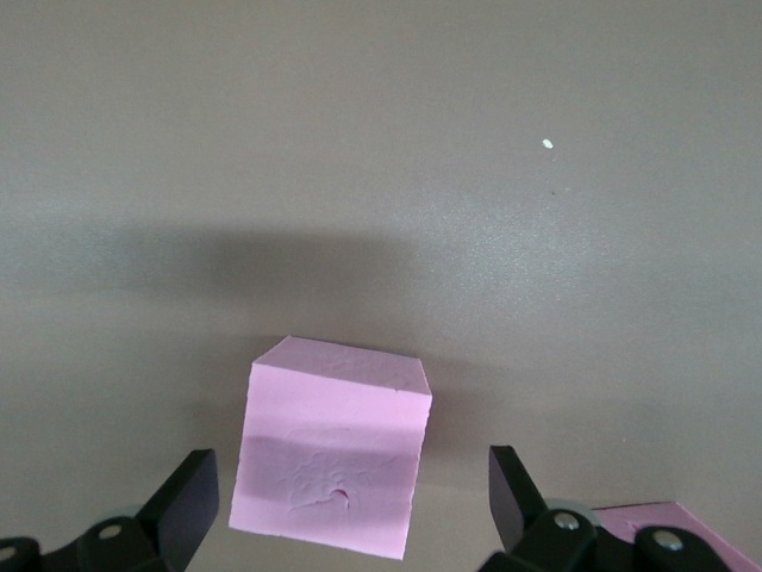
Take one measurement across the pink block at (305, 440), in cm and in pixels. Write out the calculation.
Real span: about 6.1 cm
Opposite edges: (243, 429), (417, 460)
Span in pixels = sqrt((417 - 243)^2 + (460 - 429)^2) = 177 px
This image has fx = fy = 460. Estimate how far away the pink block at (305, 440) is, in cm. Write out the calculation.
Depth = focal length * real span / span in pixels = 460 * 6.1 / 177 = 15.9 cm
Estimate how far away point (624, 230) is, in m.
0.211
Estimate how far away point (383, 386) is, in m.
0.160
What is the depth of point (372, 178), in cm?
20.9
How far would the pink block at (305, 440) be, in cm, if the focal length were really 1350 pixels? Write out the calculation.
Depth = focal length * real span / span in pixels = 1350 * 6.1 / 177 = 46.5 cm
